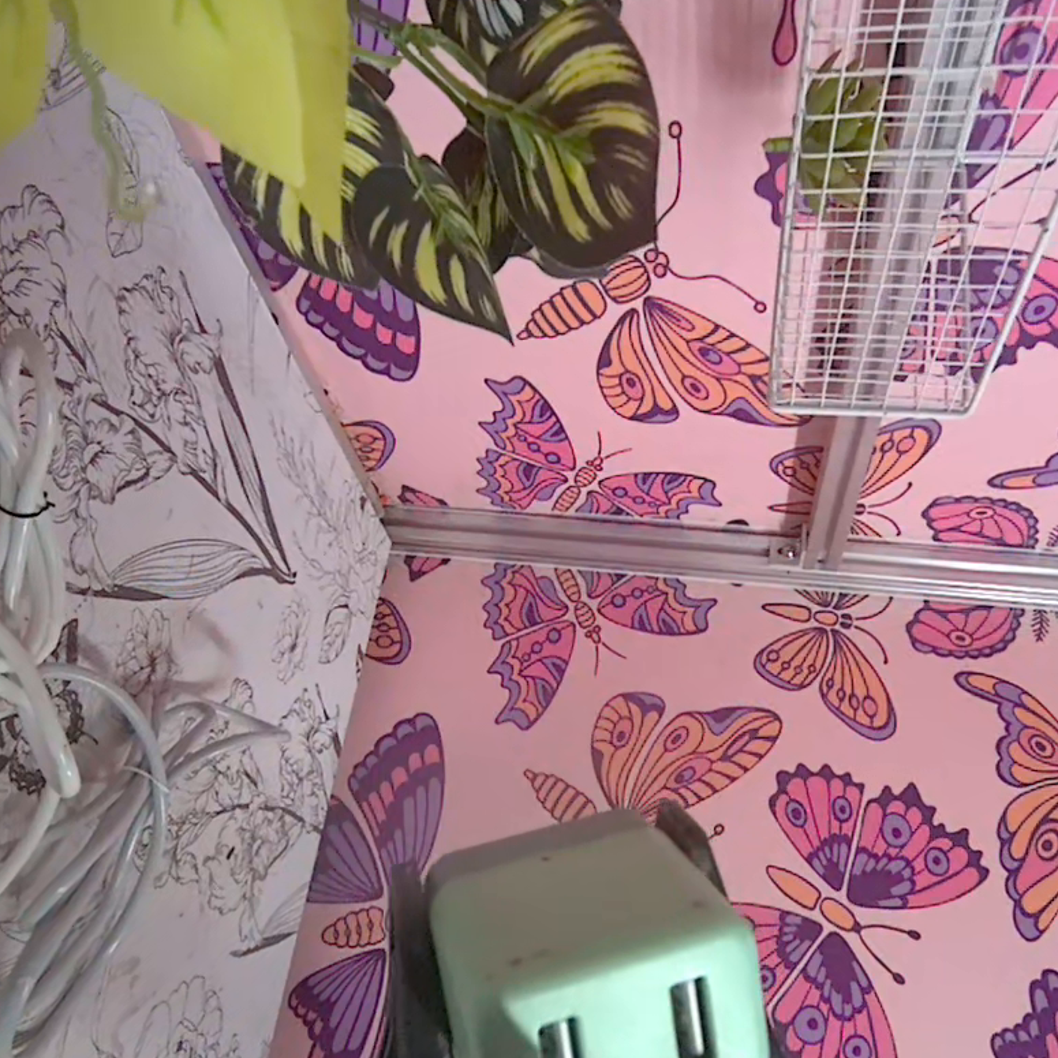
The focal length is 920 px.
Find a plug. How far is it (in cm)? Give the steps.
Pixel: (597, 950)
Opposite edges: (446, 1005), (754, 947)
Size in the image = √((754 − 446)² + (1005 − 947)²) = 313 px
True size ≈ 4.2 cm
Depth = focal length × true size ÷ size in the image = 920 × 4.2 ÷ 313 = 12.3 cm
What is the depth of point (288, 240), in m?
0.27
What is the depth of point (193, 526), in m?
0.55
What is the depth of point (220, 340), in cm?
56.0
